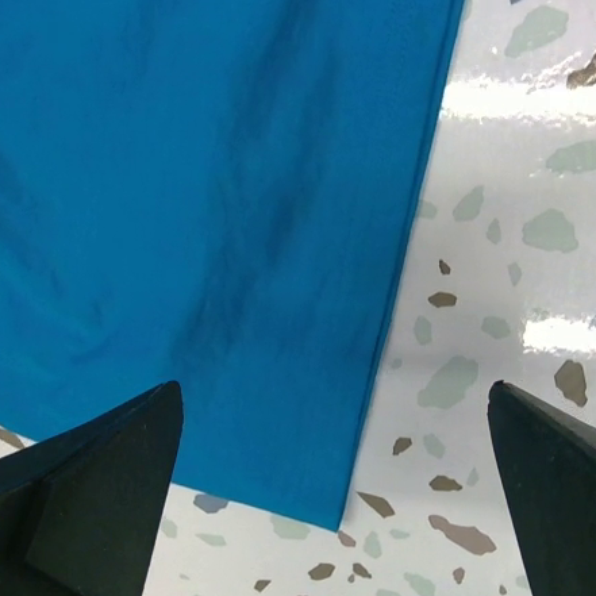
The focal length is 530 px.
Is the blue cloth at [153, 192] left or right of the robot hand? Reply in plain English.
Relative to the gripper, the blue cloth at [153, 192] is on the left.
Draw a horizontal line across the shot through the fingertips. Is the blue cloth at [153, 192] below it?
No.
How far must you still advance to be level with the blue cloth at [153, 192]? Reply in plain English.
To be level with the blue cloth at [153, 192], the gripper must still advance 9.5cm.
